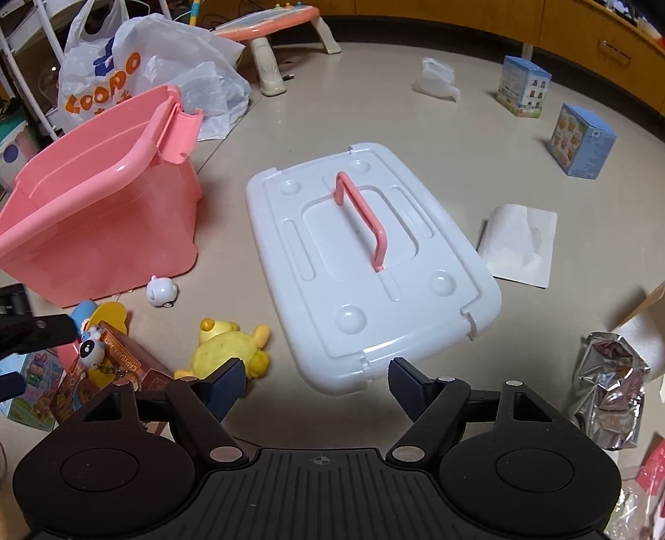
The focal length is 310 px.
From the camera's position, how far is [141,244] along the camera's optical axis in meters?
0.252

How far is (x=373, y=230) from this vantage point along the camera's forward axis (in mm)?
252

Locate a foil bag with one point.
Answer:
(611, 386)

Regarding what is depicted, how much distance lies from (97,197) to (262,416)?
212 millimetres

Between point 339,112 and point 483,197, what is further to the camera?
point 339,112

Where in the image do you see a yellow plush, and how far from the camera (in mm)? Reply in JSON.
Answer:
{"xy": [228, 344], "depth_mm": 223}

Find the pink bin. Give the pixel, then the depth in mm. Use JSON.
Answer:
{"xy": [104, 232], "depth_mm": 222}

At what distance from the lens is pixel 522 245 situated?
262mm

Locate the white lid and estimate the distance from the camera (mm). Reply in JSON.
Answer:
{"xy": [415, 299], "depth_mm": 251}

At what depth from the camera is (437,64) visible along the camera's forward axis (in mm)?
426

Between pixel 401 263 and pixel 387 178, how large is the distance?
118 mm

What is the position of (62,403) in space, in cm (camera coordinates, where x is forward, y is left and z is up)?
(18.5, 21.9, -9.7)

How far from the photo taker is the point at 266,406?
0.237 metres

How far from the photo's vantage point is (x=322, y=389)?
0.235 metres

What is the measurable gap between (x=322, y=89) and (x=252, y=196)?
346mm

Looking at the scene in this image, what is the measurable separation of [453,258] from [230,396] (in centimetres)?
23.1

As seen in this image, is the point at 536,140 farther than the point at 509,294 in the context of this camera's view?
Yes

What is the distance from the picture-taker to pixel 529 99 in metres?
0.393

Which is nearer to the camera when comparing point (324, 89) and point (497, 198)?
point (497, 198)

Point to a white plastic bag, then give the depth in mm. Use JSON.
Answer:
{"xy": [137, 62], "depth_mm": 347}

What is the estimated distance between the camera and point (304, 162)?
38.9 cm

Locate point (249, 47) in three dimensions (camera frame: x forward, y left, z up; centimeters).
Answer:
(48.8, 13.9, 50.3)

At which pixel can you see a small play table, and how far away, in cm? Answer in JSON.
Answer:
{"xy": [274, 25], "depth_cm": 43.8}
